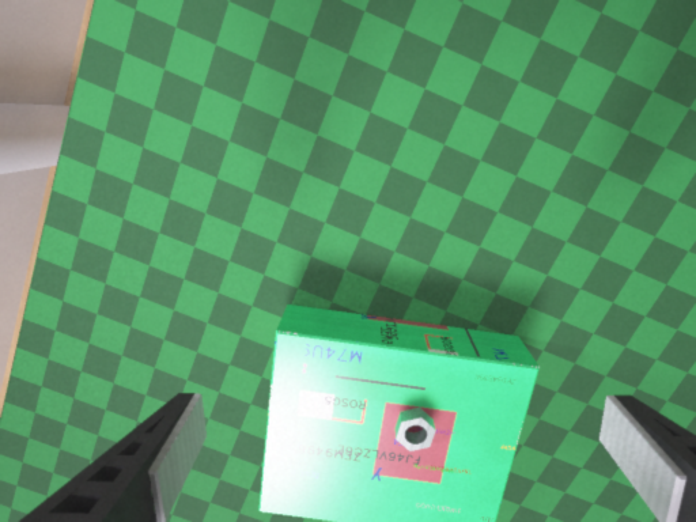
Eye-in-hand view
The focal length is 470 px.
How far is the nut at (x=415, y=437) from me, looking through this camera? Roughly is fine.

7 in

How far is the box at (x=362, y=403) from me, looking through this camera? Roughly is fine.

7 in

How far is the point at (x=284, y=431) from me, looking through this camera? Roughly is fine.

7 in

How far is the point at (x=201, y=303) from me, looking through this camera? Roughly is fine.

8 in

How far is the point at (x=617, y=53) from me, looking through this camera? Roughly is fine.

6 in

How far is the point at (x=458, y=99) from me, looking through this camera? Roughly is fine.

7 in

